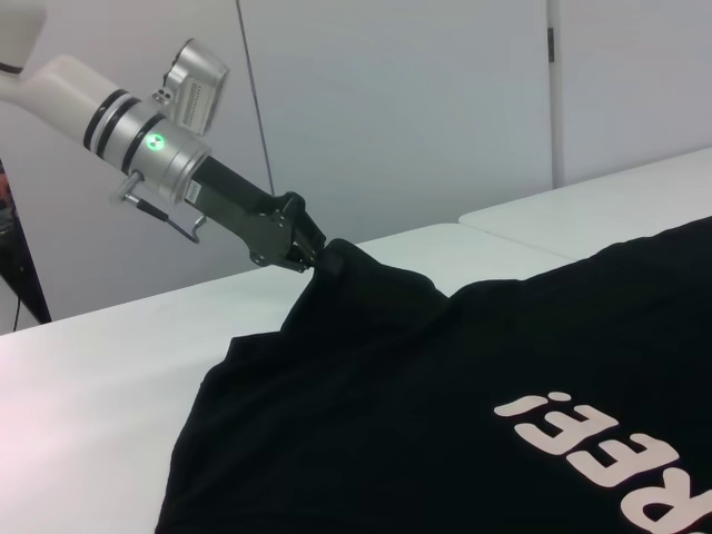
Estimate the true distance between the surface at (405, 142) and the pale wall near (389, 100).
roughly 5.8 cm
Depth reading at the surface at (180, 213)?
The depth is 78.0 cm.
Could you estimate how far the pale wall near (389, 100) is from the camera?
Looks like 83.6 cm.
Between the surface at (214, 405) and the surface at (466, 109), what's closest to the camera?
It looks like the surface at (214, 405) is nearer.
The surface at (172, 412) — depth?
Around 48.5 cm.
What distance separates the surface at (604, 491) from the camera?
That's 33.6 cm.
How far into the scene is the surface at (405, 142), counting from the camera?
Close to 86.1 cm.
